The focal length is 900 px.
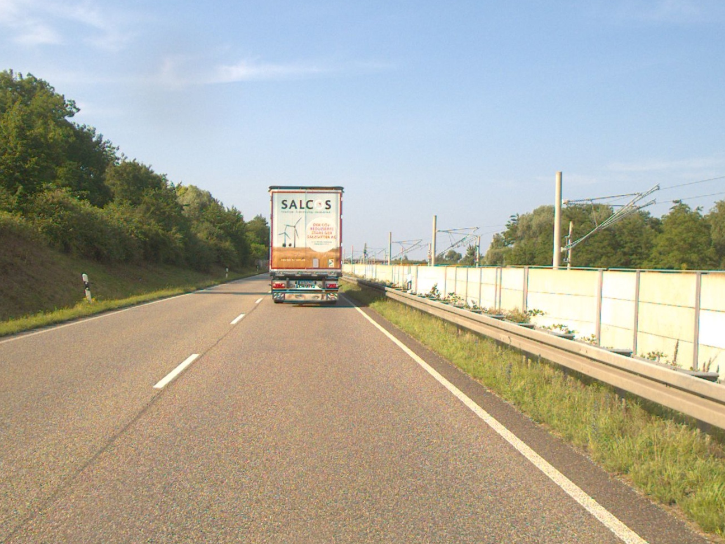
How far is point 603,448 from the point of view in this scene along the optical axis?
24.0ft

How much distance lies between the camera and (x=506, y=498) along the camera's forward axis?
5989mm

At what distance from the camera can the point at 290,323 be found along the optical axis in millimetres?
22773

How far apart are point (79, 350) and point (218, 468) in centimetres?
896

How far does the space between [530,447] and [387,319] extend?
1719 cm

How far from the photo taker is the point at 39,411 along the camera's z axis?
352 inches

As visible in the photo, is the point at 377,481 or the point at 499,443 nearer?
the point at 377,481

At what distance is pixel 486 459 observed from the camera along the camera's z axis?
7.30 m

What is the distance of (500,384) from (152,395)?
4098mm

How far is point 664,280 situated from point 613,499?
25.8 metres

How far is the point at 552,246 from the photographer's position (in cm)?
4353

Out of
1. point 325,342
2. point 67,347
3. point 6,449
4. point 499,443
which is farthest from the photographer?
point 325,342

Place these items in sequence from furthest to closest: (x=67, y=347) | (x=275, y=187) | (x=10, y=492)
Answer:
1. (x=275, y=187)
2. (x=67, y=347)
3. (x=10, y=492)

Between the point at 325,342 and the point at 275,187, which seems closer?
the point at 325,342

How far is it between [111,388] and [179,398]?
1.15 m

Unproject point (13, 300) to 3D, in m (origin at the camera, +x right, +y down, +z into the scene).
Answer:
(-10.91, 0.86, 27.89)

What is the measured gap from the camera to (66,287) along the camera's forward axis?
34416mm

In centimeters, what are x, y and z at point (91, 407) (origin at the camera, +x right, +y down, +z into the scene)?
(-280, 133, 926)

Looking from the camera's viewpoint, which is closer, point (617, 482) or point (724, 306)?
point (617, 482)

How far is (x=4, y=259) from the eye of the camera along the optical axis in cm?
3110

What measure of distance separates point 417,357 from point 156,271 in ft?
163

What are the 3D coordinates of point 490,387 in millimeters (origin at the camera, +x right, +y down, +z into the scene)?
(1590, 1369, 11305)

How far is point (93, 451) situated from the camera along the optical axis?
7188mm
